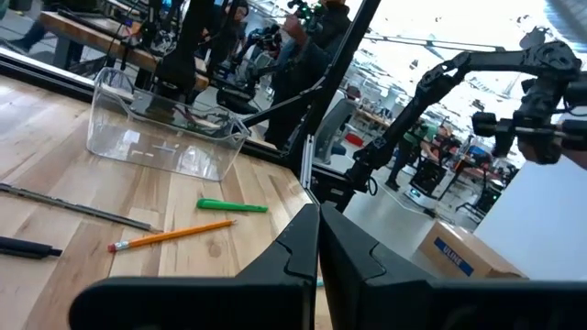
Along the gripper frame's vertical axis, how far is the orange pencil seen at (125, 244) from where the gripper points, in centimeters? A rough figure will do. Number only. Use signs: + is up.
-13

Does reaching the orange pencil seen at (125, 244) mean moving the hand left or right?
left

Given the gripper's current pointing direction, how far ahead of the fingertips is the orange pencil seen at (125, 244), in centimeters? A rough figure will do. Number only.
18

